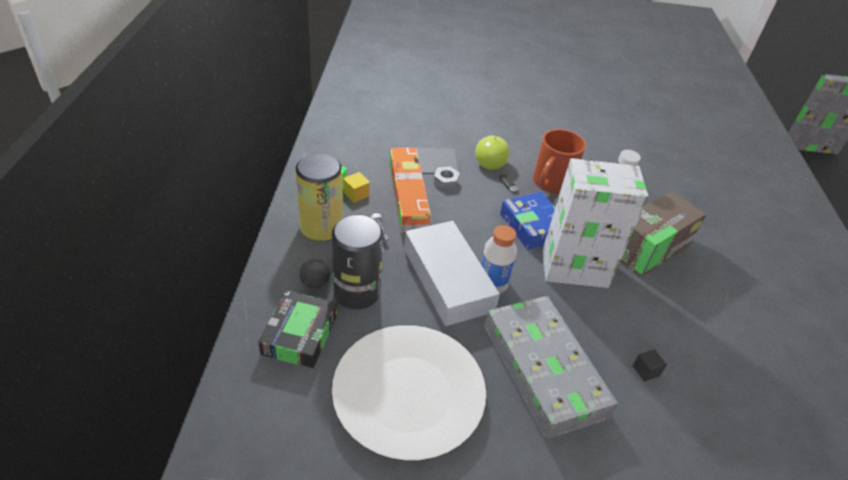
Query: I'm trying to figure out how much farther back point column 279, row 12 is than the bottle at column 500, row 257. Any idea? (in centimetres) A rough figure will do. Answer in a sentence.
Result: The front-to-back separation from the bottle at column 500, row 257 back to point column 279, row 12 is 69 centimeters.
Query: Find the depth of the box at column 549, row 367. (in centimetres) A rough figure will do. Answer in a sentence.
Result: By my estimate, the box at column 549, row 367 is 77 centimeters from the camera.
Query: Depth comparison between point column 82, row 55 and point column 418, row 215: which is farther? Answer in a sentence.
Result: Of point column 82, row 55 and point column 418, row 215, the more remote from the camera is point column 82, row 55.
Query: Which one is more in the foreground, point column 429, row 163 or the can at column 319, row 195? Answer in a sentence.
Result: Of point column 429, row 163 and the can at column 319, row 195, the shallower in depth is the can at column 319, row 195.
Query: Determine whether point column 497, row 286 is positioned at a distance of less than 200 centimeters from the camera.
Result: yes
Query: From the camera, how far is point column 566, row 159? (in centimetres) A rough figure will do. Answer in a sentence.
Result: The photo places point column 566, row 159 at a depth of 102 centimeters.
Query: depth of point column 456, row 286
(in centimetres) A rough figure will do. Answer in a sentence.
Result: Point column 456, row 286 is at a depth of 85 centimeters.
